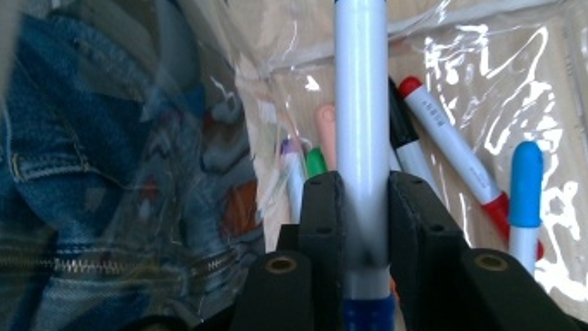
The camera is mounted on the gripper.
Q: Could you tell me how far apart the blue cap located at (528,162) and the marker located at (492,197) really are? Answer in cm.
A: 3cm
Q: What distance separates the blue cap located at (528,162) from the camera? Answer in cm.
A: 20cm
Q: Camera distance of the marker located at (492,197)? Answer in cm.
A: 22cm
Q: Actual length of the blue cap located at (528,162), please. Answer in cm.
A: 5cm
